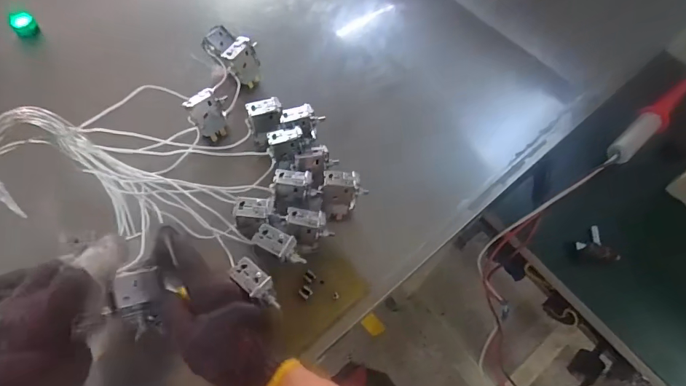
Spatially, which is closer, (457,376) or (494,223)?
(494,223)

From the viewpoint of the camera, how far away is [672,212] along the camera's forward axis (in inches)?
23.35

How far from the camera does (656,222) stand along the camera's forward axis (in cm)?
61.4

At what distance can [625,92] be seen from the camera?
585 mm

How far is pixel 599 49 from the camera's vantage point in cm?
61.3

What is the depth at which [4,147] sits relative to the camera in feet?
1.42

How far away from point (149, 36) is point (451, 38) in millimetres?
548

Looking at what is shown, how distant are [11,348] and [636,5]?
2.524ft

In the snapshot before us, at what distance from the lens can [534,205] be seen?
562 millimetres

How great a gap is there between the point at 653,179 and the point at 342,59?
1.628 feet

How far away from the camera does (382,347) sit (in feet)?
4.09

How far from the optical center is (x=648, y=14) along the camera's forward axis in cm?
55.5

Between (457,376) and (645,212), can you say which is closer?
(645,212)

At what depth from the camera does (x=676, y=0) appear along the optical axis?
0.52m

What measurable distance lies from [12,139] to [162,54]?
38.9 cm

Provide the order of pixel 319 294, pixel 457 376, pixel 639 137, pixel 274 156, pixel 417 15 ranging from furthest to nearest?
pixel 457 376
pixel 417 15
pixel 639 137
pixel 274 156
pixel 319 294

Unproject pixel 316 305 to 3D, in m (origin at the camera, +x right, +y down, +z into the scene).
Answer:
(-0.027, 0.116, 0.428)

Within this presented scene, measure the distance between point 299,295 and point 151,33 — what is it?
62.0cm

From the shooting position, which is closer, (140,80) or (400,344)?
(140,80)

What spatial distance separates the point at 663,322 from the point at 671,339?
2.2 centimetres

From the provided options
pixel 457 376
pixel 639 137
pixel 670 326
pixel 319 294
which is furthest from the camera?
pixel 457 376

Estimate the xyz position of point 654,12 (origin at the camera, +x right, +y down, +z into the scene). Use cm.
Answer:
(41.2, -23.9, 54.8)

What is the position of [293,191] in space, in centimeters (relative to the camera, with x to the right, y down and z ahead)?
(-5.4, -0.2, 44.7)
